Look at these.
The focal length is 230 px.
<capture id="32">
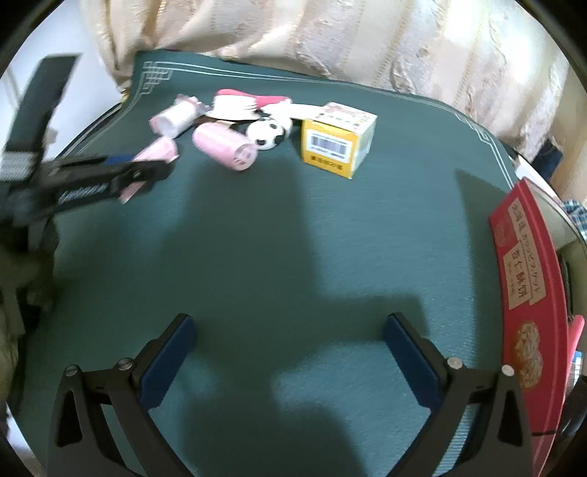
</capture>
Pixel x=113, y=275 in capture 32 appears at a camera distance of thirteen centimetres.
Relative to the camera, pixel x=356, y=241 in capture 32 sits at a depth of fourteen centimetres.
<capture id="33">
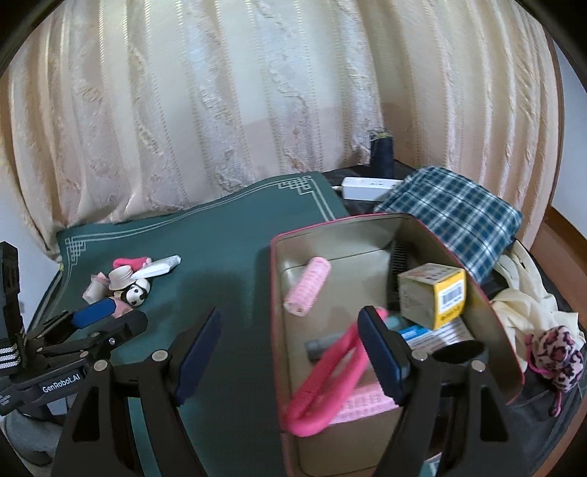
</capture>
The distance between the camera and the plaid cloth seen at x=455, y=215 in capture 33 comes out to twenty-three centimetres.
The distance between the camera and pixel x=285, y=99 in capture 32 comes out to twenty-three centimetres.
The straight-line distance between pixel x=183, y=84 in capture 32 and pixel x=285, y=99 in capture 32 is thirty centimetres.
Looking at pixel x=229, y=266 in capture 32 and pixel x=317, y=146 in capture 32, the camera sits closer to pixel x=229, y=266 in capture 32.
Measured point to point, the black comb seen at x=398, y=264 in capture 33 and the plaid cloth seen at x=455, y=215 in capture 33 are eleven centimetres apart.
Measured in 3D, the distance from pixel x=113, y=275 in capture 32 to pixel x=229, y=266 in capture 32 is ten centimetres.
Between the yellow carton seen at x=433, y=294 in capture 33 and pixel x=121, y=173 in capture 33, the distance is sixty-two centimetres.
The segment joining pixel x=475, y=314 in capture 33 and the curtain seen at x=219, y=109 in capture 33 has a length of forty-nine centimetres.
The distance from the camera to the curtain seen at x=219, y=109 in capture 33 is thirty-six centimetres.
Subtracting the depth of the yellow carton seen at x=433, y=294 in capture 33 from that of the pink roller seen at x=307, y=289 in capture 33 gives eight centimetres.
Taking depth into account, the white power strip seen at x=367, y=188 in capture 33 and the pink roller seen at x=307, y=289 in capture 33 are twenty-five centimetres apart.
